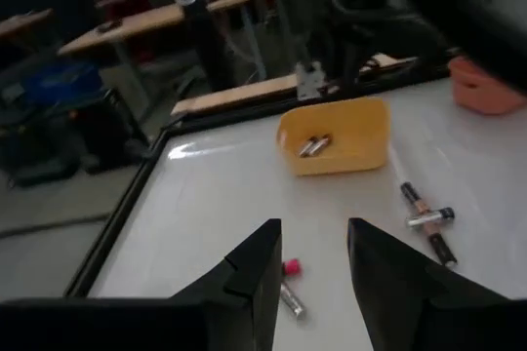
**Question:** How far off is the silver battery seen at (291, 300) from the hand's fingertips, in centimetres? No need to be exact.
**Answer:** Approximately 22 cm

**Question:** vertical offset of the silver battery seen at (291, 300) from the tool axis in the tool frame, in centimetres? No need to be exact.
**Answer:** Down: 16 cm

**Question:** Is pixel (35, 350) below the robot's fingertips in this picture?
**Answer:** Yes

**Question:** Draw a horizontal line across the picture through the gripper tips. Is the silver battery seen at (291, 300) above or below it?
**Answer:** Below

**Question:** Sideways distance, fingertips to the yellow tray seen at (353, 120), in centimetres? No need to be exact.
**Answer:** Right: 9 cm

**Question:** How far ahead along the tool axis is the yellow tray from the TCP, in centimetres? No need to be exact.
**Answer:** Approximately 38 cm

